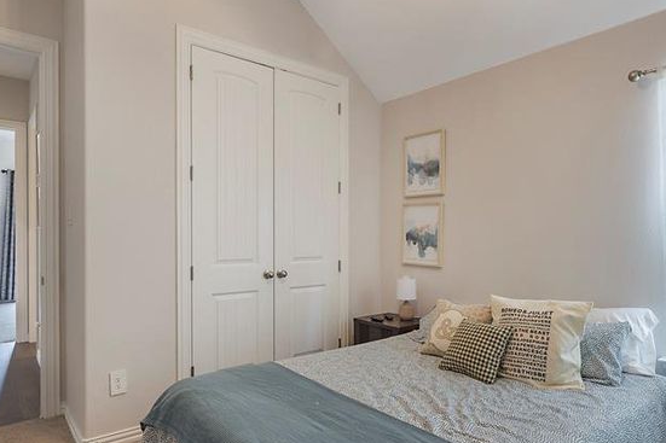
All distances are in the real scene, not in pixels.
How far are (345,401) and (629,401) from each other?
3.95ft

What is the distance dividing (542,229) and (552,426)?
1562mm

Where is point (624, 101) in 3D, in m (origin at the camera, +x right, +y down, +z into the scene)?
(1.65, -0.67, 2.56)

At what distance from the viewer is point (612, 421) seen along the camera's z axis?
5.49 ft

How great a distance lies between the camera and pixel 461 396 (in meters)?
1.89

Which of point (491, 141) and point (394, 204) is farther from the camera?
point (394, 204)

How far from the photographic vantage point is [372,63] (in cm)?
374

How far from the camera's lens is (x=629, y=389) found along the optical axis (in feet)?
6.49

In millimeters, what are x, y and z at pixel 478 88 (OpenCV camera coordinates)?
(1049, -951, 3279)

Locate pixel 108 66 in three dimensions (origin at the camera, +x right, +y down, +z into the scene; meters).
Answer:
(-1.28, -0.88, 2.64)

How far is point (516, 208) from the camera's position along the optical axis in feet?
9.90

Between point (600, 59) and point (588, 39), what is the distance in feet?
0.51

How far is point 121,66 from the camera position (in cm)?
270

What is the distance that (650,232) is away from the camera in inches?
95.5

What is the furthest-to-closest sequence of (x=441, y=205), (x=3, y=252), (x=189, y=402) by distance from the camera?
1. (x=3, y=252)
2. (x=441, y=205)
3. (x=189, y=402)

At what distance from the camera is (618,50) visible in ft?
8.51

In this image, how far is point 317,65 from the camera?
11.9 ft

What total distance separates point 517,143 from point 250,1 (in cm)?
210

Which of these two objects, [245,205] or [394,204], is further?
[394,204]

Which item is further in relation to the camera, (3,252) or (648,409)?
(3,252)

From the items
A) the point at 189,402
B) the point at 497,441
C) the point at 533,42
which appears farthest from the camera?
the point at 533,42

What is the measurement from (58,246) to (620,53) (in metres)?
3.67

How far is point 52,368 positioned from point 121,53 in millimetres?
2102
